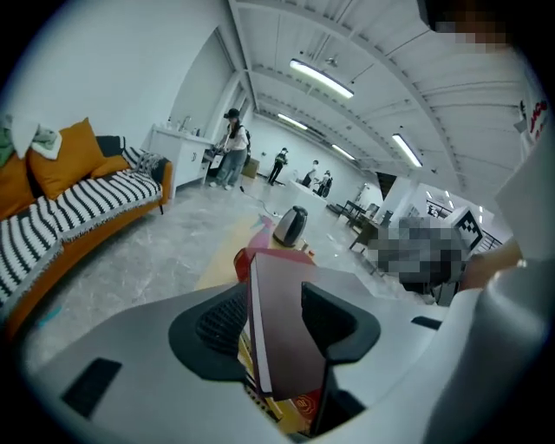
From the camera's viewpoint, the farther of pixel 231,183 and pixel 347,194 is pixel 347,194.
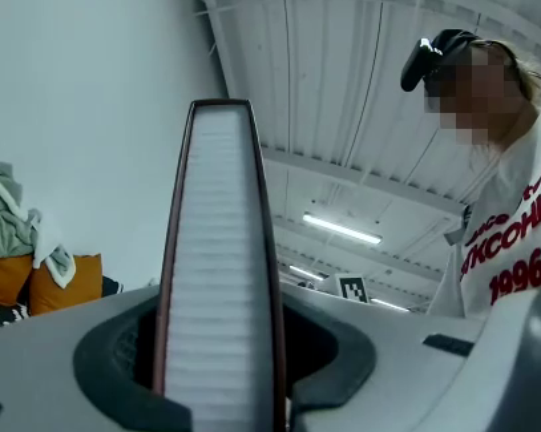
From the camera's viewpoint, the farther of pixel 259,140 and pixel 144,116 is pixel 259,140.
